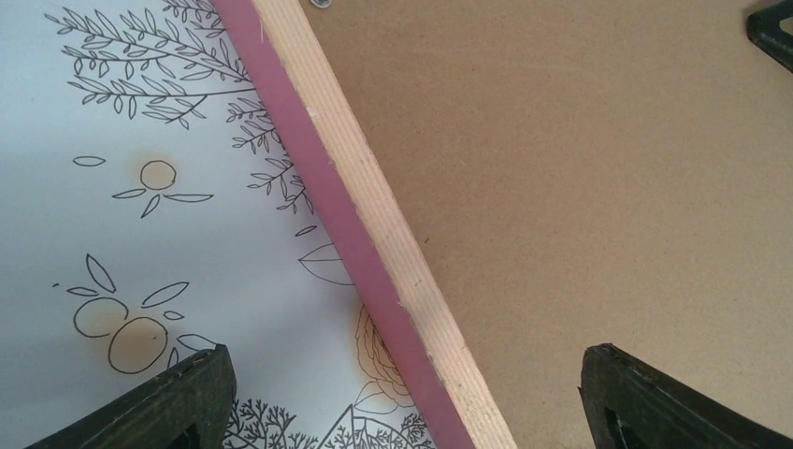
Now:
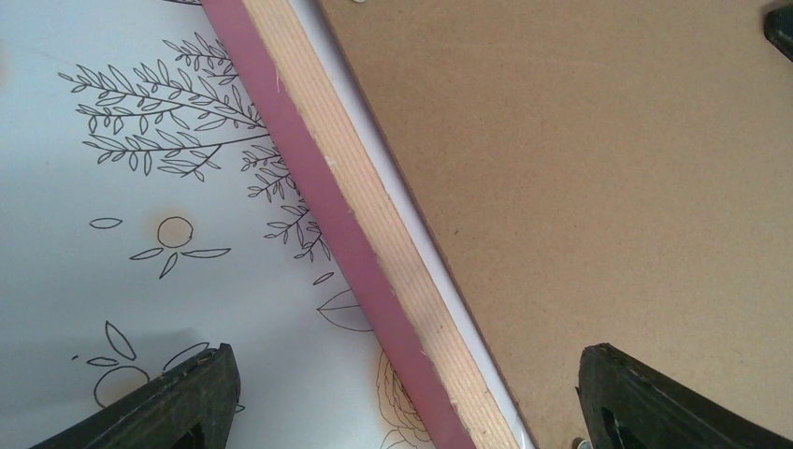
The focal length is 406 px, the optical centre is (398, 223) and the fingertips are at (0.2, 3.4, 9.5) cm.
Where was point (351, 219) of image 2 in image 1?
[331, 170]
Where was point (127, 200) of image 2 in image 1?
[111, 141]
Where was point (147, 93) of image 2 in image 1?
[133, 40]
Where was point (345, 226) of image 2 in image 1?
[327, 180]
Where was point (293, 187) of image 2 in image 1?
[278, 141]
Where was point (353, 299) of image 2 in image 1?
[334, 253]
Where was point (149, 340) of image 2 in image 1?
[129, 275]
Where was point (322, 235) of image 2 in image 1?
[305, 189]
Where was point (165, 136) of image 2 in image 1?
[151, 82]
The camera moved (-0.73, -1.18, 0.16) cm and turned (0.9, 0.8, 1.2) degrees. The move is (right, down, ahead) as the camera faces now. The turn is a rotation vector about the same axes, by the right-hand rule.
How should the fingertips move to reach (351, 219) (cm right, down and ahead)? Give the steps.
Same point in image 1: (331, 170)
Lens distortion: small
With the camera's turn undone = (331, 170) rotated by (-0.9, -0.8, -1.2) degrees = (324, 178)
Parallax in y = 178 - 219 = -41 px
Pixels from centre = 178 - 223 = -45 px
Depth = (focal length * move down - pixels from centre * move ahead) / parallax = (406 * (-1.18) - (-45) * 0.16) / (-41) = (-479.08 - (-7.2)) / (-41) = -471.88 / (-41) = 11.5 cm
Right of the camera = (x - centre x) * depth / focal length = (351 - 398) * 11.5 / 406 = -1.3 cm
Down from the camera = (y - centre y) * depth / focal length = (219 - 223) * 11.5 / 406 = -0.1 cm
Offset = (right, down, depth) - fingertips = (-1.3, -0.1, 11.5) - (0.2, 3.4, 9.5) = (-1.5, -3.5, 2.0) cm
Between the fingers? no
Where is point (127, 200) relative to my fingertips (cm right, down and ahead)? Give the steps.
Same point in image 1: (111, 141)
Lens distortion: small
With the camera's turn undone = (111, 141) rotated by (-0.9, -0.8, -1.2) degrees = (102, 153)
Parallax in y = 153 - 200 = -47 px
Pixels from centre = 153 - 223 = -70 px
Depth = (focal length * move down - pixels from centre * move ahead) / parallax = (406 * (-1.18) - (-70) * 0.16) / (-47) = (-479.08 - (-11.2)) / (-47) = -467.88 / (-47) = 10.0 cm
Right of the camera = (x - centre x) * depth / focal length = (127 - 398) * 10.0 / 406 = -6.7 cm
Down from the camera = (y - centre y) * depth / focal length = (200 - 223) * 10.0 / 406 = -0.6 cm
Offset = (right, down, depth) - fingertips = (-6.7, -0.6, 10.0) - (0.2, 3.4, 9.5) = (-6.9, -4.0, 0.5) cm
Between the fingers? no
